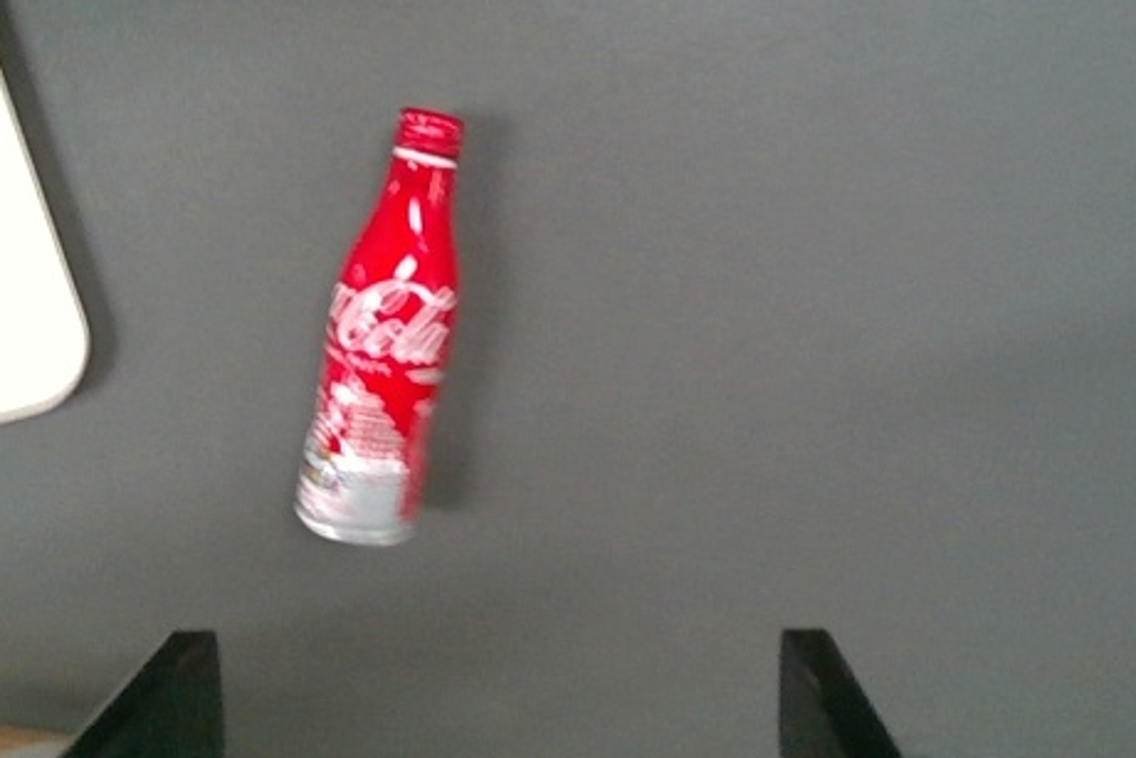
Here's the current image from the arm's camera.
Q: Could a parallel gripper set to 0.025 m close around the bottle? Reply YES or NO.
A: NO.
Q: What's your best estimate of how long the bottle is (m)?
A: Around 0.185 m.
